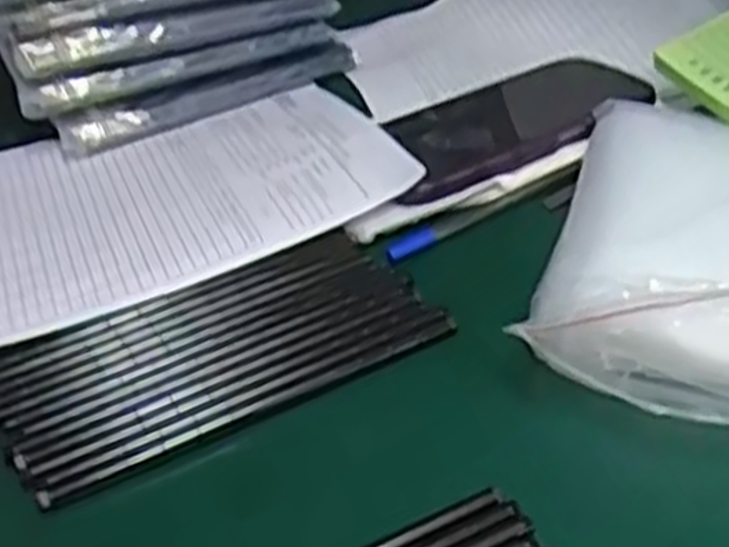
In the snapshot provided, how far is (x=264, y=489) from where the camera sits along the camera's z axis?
42.1 centimetres

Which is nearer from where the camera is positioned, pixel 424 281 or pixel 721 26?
pixel 424 281

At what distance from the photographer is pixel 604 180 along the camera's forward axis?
490 millimetres

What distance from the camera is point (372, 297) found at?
18.53 inches

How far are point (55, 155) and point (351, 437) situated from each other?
321mm

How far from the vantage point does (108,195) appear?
678 millimetres

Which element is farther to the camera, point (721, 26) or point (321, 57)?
point (321, 57)

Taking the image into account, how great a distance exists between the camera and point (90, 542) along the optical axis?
0.402 meters

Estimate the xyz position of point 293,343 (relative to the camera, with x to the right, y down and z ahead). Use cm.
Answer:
(-3.1, 3.0, 45.9)

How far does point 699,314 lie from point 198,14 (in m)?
0.389

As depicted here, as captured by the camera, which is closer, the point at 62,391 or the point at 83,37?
the point at 62,391

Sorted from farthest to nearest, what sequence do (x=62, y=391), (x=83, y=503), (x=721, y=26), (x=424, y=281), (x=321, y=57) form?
(x=321, y=57), (x=721, y=26), (x=424, y=281), (x=62, y=391), (x=83, y=503)

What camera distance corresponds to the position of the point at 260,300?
0.479 meters

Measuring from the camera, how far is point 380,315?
0.461 m

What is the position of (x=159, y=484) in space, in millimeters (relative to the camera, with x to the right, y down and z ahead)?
(-78, 81, 409)

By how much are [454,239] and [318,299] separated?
77mm

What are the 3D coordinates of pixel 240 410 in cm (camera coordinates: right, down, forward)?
(-5.0, 5.6, 42.8)

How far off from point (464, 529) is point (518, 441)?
73 mm

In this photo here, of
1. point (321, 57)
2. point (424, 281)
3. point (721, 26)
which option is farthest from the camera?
point (321, 57)

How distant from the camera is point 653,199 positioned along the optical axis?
0.463m

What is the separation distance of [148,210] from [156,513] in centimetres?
32.7

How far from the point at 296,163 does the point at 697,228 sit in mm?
213

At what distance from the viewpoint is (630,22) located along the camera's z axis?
2.149 feet
